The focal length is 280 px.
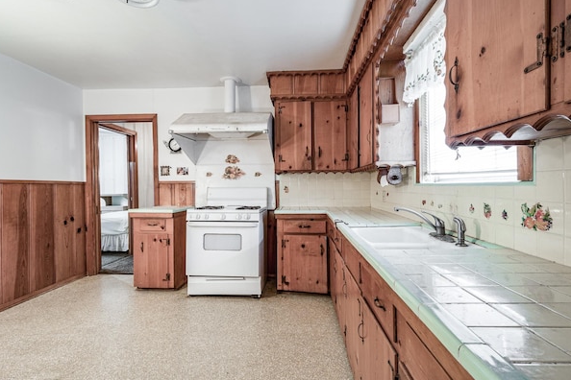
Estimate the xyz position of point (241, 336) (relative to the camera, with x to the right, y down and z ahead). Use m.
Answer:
(-0.33, 1.10, 2.13)

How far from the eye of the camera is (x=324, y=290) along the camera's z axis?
2.77 m

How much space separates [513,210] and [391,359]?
81 cm

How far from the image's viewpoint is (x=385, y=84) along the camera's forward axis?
2.14m

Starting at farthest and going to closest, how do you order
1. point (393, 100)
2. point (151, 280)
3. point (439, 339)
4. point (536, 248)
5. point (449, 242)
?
point (151, 280), point (393, 100), point (449, 242), point (536, 248), point (439, 339)

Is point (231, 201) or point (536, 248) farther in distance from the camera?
point (231, 201)

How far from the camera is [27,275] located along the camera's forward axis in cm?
281

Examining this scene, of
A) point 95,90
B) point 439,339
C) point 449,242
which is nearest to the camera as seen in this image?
point 439,339

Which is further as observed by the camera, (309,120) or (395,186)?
(309,120)

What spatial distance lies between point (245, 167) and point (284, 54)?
1372 millimetres

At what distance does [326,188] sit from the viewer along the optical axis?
3.37 m

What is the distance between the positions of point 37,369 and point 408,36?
3.13m

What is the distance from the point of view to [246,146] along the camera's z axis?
3.43m

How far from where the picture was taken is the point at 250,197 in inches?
133

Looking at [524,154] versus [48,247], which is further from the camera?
[48,247]

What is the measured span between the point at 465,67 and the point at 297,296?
247cm

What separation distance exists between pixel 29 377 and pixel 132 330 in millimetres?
626

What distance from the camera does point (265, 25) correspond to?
2.18 metres

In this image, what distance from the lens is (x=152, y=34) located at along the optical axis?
2.27 m

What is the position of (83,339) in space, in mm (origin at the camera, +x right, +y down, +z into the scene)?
(-1515, 1117, 2095)

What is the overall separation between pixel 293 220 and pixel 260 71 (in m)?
1.66

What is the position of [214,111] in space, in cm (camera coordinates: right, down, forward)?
(-89, -98, 350)

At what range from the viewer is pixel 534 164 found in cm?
109
